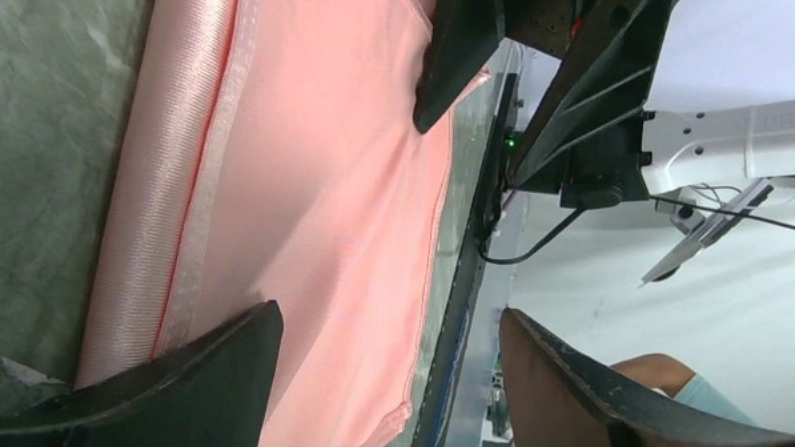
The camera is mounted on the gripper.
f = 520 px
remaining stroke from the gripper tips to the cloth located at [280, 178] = 1.3 inches
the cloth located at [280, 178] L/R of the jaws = left
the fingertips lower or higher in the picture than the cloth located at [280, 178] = lower
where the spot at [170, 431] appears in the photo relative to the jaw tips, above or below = below
